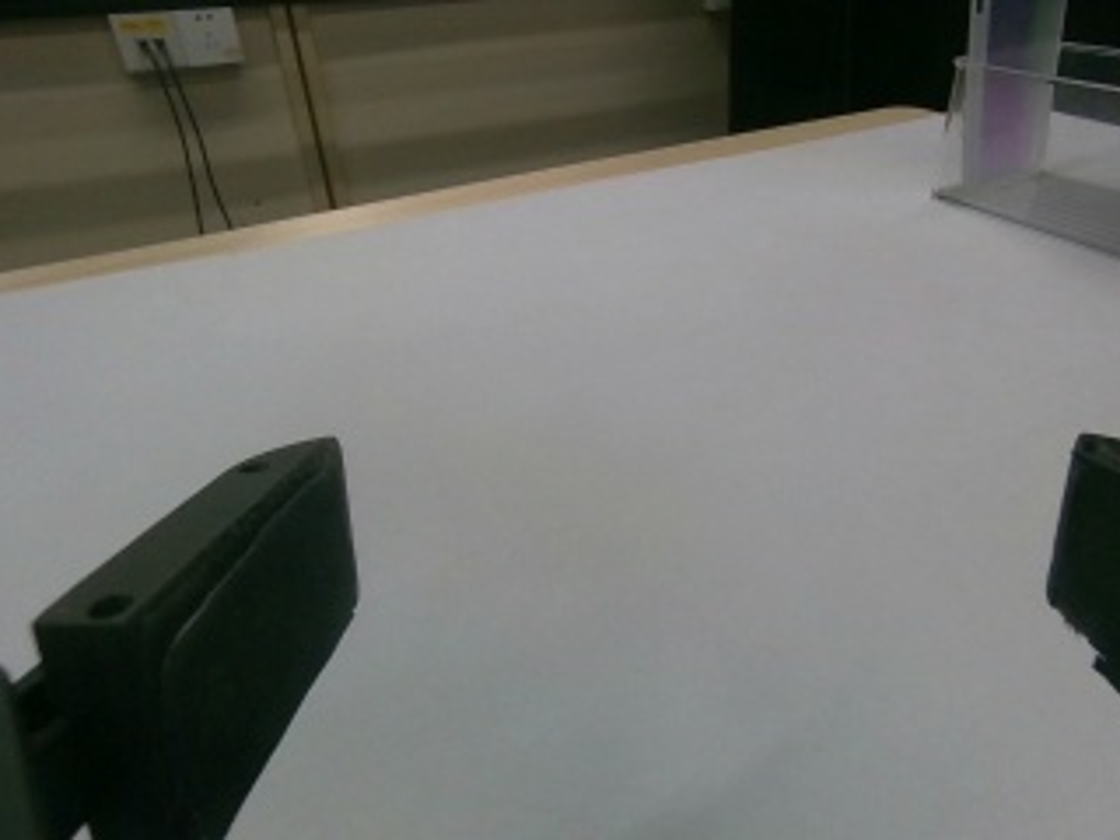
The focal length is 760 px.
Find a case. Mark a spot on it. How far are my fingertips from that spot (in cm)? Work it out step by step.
Where the fingertips would meet: pixel (688, 470), depth ≈ 11.4 cm
Case: pixel (1020, 89), depth ≈ 37.6 cm
Forward = object depth − fingertip depth = 37.6 − 11.4 = 26.2 cm
Right of the fingertips ≈ 18.8 cm
Down from the fingertips ≈ -17.3 cm
Total distance = √(forward² + right² + down²) = √(26.2² + 18.8² + (-17.3)²) = 36.6 cm
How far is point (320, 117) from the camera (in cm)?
138.3
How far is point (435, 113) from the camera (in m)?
1.51
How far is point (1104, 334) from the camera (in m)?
0.30
